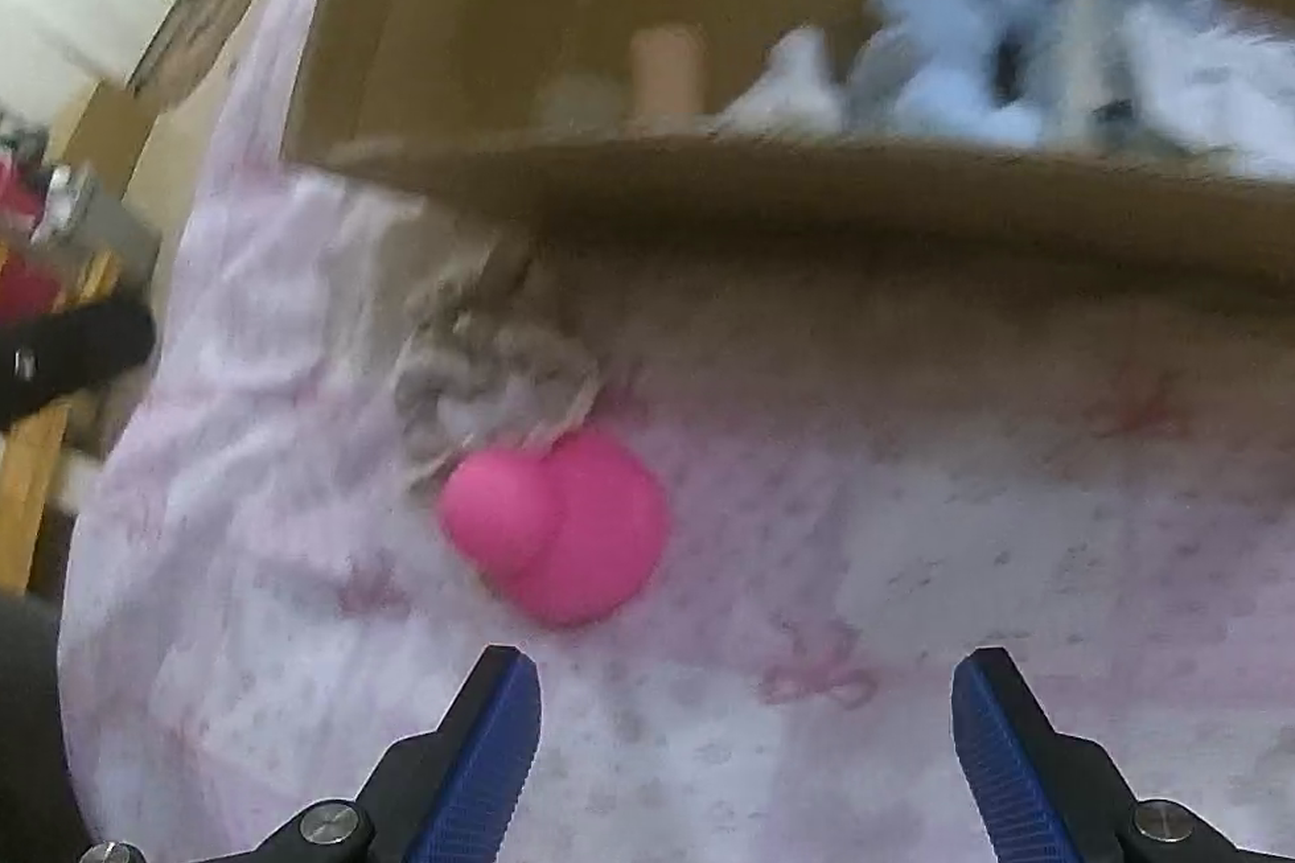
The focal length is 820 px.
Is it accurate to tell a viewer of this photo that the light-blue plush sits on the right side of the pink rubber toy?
Yes
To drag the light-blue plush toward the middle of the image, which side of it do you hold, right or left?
Left
